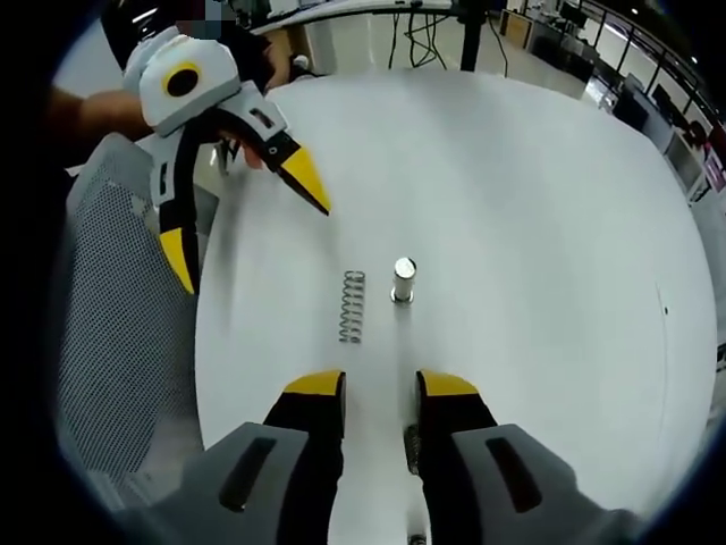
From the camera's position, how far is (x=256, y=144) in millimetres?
138

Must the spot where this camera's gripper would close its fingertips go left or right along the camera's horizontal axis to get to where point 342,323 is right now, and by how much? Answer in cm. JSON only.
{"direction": "left", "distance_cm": 2.6}

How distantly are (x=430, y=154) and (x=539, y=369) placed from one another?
22.7 centimetres

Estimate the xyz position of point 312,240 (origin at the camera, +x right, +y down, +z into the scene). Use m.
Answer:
(-0.051, -0.024, 0.199)

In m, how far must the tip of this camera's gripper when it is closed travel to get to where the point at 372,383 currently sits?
0.03

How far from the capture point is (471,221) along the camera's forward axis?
0.20 m

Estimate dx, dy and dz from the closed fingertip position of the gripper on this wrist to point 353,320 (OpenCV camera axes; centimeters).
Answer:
(-1.8, -2.4, 4.5)

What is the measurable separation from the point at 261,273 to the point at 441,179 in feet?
0.61

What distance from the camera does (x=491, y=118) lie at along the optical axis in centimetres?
25.3

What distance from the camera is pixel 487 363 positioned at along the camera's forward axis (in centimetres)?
15.2

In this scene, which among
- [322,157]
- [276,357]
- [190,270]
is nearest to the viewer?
[190,270]

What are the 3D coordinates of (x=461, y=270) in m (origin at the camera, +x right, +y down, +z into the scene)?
(0.069, 0.002, 0.179)

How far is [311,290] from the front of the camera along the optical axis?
183mm

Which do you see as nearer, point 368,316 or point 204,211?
point 368,316

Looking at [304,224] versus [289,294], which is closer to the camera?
[289,294]

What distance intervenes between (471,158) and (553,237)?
11.9 centimetres

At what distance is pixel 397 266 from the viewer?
12.3 centimetres

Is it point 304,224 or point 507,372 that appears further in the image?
point 304,224

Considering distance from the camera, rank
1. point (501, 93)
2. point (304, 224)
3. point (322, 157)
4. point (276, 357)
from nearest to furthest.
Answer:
point (276, 357) < point (304, 224) < point (322, 157) < point (501, 93)

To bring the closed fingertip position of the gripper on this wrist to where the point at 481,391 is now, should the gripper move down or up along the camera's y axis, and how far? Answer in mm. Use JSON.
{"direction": "down", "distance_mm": 27}

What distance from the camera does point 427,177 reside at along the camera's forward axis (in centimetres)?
21.5

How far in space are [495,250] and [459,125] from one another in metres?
0.17

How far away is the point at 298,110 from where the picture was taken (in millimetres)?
284

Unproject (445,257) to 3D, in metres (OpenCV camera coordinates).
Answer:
(0.058, -0.009, 0.185)

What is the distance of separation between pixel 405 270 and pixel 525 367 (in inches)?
5.06

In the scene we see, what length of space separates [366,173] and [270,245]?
114 millimetres

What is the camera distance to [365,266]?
186 millimetres
